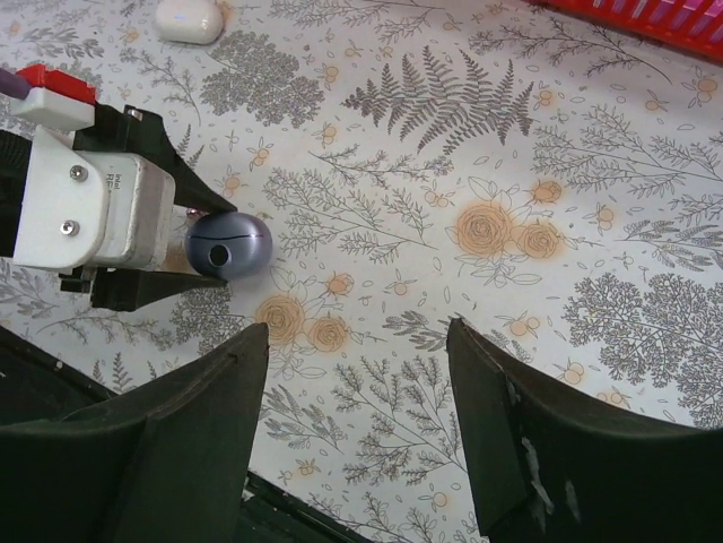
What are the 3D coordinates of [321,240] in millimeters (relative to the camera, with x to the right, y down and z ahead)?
(-32, -29, 356)

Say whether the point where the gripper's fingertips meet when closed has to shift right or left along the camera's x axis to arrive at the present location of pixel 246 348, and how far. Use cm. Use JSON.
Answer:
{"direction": "left", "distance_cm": 3.0}

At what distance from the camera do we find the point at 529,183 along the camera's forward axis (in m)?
0.340

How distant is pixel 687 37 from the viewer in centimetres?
32.5

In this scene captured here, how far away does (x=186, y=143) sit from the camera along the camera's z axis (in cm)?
39.9

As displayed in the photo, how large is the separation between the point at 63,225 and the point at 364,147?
254 mm

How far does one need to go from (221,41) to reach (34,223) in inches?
13.03

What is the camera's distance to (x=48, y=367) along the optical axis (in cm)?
37.3

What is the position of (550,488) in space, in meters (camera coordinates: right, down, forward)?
(0.030, 0.033, 0.069)

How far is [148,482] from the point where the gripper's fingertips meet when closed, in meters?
0.089

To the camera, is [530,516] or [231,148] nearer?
[530,516]

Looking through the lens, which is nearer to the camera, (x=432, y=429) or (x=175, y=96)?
(x=432, y=429)

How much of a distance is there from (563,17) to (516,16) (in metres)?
0.037

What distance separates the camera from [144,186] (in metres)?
0.163

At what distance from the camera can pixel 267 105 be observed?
0.395 m

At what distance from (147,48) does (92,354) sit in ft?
0.978

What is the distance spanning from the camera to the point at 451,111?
36.4 centimetres

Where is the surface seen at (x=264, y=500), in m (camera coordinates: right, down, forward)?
(-0.070, 0.162, 0.320)

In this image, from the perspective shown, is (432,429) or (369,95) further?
(369,95)

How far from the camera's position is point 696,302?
0.301 metres

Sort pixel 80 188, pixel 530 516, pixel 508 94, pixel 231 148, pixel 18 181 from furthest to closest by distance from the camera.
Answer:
pixel 231 148 > pixel 508 94 > pixel 18 181 > pixel 80 188 > pixel 530 516

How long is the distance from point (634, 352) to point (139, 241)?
0.309 meters

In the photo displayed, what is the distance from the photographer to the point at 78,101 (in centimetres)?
16.0

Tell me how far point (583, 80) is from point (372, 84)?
17.1 centimetres

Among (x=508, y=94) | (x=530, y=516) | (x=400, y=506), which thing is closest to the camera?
(x=530, y=516)

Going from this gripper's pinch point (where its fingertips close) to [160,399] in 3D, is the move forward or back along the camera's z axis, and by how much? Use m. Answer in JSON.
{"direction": "back", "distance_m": 0.066}

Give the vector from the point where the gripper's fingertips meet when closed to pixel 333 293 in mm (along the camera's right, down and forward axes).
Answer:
(-20, -6, 196)
